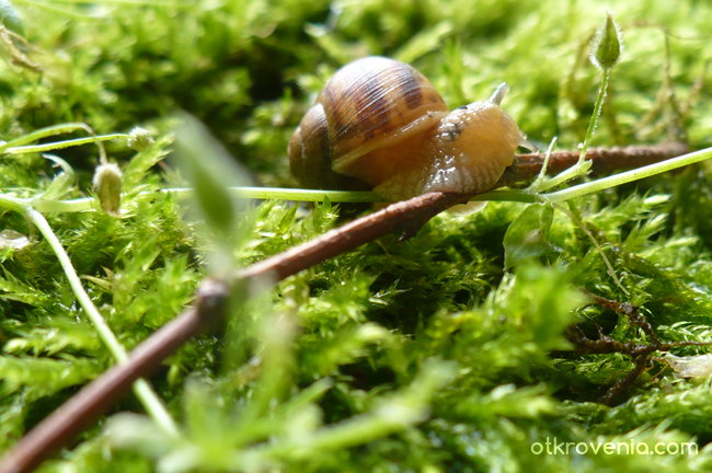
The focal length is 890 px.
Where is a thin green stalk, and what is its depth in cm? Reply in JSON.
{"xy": [102, 325], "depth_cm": 7.9}
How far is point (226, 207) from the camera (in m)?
0.07
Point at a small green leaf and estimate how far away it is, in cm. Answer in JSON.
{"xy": [213, 188], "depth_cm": 7.0}
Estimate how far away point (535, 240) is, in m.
0.09
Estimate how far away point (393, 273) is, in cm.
9.5
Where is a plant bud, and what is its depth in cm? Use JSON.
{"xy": [607, 45], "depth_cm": 9.1}
